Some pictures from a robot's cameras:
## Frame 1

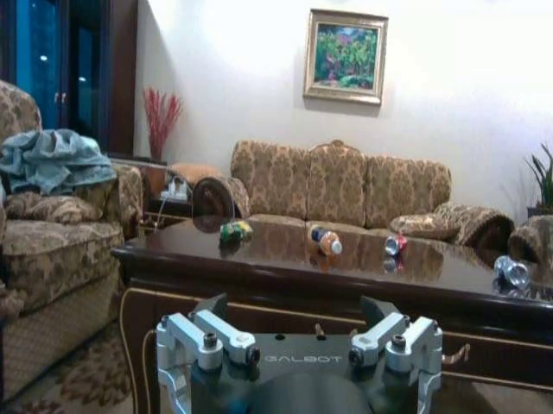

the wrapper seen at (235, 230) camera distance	1.06 m.
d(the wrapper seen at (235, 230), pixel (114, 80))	2.35 m.
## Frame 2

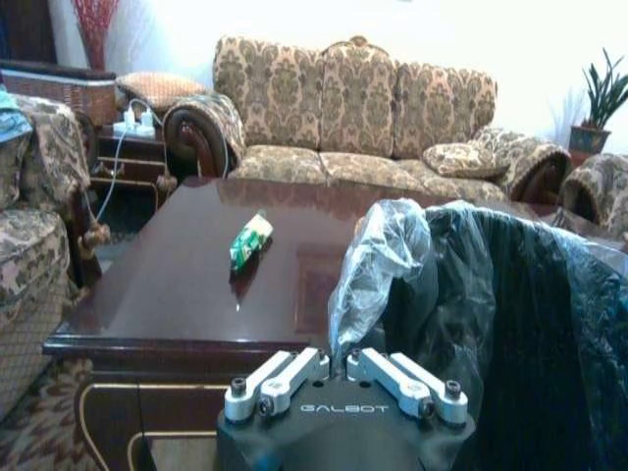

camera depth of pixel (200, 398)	0.64 m.
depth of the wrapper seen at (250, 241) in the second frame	0.77 m.
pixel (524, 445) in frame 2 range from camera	0.25 m.
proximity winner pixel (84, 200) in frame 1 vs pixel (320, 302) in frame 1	Pixel (320, 302) in frame 1.
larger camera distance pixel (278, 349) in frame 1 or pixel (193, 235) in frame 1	Pixel (193, 235) in frame 1.
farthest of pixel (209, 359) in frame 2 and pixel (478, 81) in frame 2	Pixel (478, 81) in frame 2.
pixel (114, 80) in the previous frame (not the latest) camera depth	2.66 m.
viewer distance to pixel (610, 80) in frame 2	2.46 m.
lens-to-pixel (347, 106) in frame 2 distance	2.23 m.
